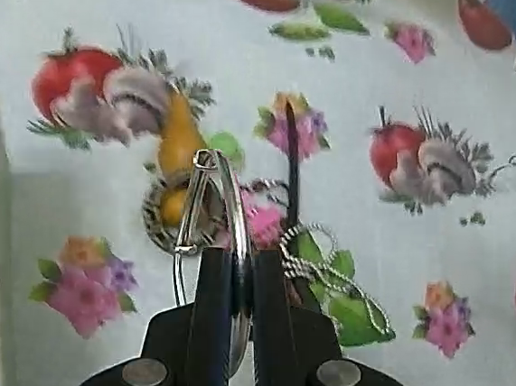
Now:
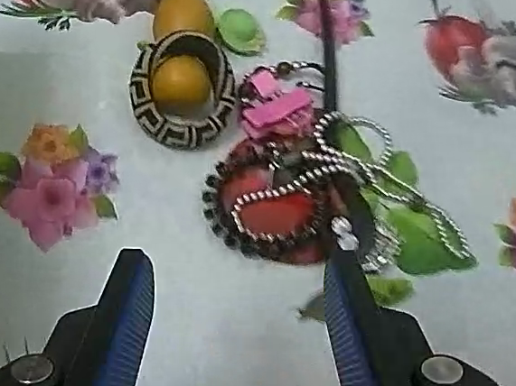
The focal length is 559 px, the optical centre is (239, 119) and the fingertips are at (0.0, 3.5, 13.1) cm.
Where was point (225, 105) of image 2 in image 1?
[216, 225]
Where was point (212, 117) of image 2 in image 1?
[206, 235]
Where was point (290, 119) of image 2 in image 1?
[263, 234]
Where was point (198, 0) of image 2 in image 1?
[195, 135]
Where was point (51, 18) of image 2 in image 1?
[72, 138]
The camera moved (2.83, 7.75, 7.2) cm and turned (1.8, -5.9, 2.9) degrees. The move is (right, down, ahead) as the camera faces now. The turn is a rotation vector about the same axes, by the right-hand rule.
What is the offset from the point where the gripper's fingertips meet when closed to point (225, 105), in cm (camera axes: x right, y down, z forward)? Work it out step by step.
In image 1: (216, 225)
Lens distortion: small
Corrected for the turn = (216, 225) rotated by (-1.8, 5.9, -2.9) degrees = (280, 243)
Disparity in y = 243 - 105 = 138 px
Pixels from centre = 243 - 119 = 124 px
Depth = (focal length * move down - pixels from centre * move ahead) / disparity = (559 * 7.75 - 124 * 7.2) / 138 = (4332.25 - 892.8) / 138 = 3439.45 / 138 = 24.9 cm
Right of the camera = (x - centre x) * depth / focal length = (225 - 239) * 24.9 / 559 = -0.6 cm
Down from the camera = (y - centre y) * depth / focal length = (105 - 119) * 24.9 / 559 = -0.6 cm
From the fingertips = (right, down, depth) - fingertips = (-0.6, -0.6, 24.9) - (0.0, 3.5, 13.1) = (-0.6, -4.1, 11.8) cm
Would closing now pinch that exact spot? no
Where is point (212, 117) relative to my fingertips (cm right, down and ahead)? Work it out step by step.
In image 1: (206, 235)
Lens distortion: small
Corrected for the turn = (206, 235) rotated by (-1.8, 5.9, -2.9) degrees = (270, 253)
Disparity in y = 253 - 117 = 136 px
Pixels from centre = 253 - 119 = 134 px
Depth = (focal length * move down - pixels from centre * move ahead) / disparity = (559 * 7.75 - 134 * 7.2) / 136 = (4332.25 - 964.8) / 136 = 3367.45 / 136 = 24.8 cm
Right of the camera = (x - centre x) * depth / focal length = (212 - 239) * 24.8 / 559 = -1.2 cm
Down from the camera = (y - centre y) * depth / focal length = (117 - 119) * 24.8 / 559 = -0.1 cm
From the fingertips = (right, down, depth) - fingertips = (-1.2, -0.1, 24.8) - (0.0, 3.5, 13.1) = (-1.2, -3.6, 11.7) cm
Would closing now pinch that exact spot? no
